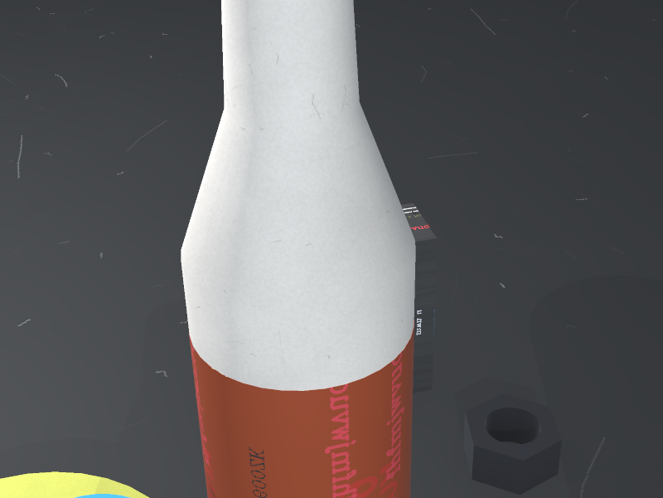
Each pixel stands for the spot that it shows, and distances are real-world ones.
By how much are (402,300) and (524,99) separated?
44.2cm

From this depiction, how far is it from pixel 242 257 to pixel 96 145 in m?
0.412

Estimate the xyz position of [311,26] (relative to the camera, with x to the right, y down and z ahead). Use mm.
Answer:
(-4, -47, 230)

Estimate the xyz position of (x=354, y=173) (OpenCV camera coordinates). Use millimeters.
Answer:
(5, -18, 249)

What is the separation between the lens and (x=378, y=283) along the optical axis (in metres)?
0.256

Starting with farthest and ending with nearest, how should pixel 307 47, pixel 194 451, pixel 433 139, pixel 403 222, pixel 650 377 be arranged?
pixel 433 139 → pixel 650 377 → pixel 194 451 → pixel 403 222 → pixel 307 47

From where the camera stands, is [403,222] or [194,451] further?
[194,451]

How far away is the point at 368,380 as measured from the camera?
26.7 cm

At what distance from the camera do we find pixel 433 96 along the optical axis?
68.8 cm

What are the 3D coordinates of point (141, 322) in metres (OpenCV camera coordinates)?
(-0.086, 0.033, 0.485)

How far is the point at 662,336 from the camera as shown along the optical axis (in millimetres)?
468

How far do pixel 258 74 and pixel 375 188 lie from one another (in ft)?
0.132

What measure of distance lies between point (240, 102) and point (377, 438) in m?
0.096

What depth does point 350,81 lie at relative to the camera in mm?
244

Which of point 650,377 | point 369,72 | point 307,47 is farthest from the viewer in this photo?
point 369,72

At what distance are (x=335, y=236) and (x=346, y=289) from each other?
13mm

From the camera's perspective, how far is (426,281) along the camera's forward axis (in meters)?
0.411

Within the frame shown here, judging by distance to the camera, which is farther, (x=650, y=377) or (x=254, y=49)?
(x=650, y=377)

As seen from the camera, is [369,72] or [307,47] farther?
[369,72]

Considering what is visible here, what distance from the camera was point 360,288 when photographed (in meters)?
0.253

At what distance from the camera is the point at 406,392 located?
0.286 m

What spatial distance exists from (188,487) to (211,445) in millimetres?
115

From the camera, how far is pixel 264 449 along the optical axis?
274mm
